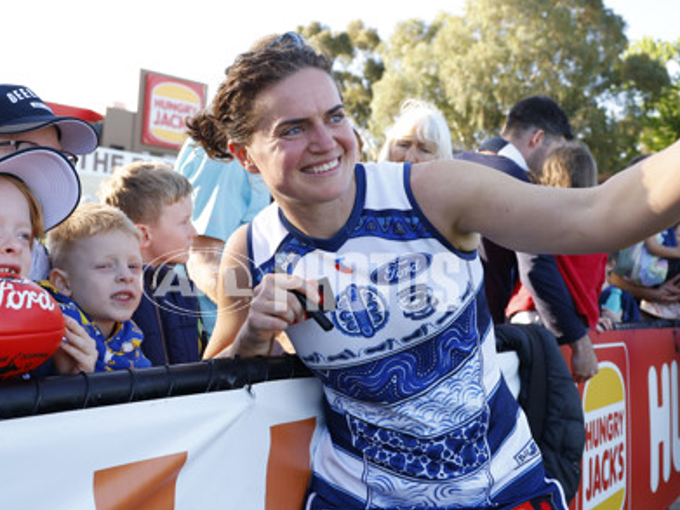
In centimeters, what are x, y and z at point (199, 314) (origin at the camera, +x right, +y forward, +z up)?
(-59, 290, -25)

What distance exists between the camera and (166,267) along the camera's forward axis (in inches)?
112

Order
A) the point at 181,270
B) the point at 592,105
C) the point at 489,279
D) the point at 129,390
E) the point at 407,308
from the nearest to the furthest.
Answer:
the point at 129,390, the point at 407,308, the point at 181,270, the point at 489,279, the point at 592,105

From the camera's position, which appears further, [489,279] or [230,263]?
[489,279]

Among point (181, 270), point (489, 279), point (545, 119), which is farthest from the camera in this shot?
point (545, 119)

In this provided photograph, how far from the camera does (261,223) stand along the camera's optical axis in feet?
6.94

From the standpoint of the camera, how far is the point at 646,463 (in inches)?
189

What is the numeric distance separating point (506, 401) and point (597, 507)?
7.07ft

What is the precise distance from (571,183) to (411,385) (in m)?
2.63

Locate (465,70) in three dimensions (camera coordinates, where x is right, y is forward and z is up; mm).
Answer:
(5207, 29971, 7693)

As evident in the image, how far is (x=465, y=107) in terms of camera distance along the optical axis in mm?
30024

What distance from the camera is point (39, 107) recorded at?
2381 millimetres

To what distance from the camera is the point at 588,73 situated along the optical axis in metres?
29.3

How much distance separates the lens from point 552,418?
108 inches

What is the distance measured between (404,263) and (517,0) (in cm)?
3134

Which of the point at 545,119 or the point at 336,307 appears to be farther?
the point at 545,119

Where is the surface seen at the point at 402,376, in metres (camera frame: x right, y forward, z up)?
(0.17, 1.89, -0.33)

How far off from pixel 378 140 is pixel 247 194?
108 ft

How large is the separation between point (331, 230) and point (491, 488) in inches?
32.7

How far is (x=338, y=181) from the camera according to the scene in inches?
74.3

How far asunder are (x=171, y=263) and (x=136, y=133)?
29.7 m

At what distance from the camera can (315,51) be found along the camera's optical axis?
2.11m

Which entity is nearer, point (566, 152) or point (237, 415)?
point (237, 415)
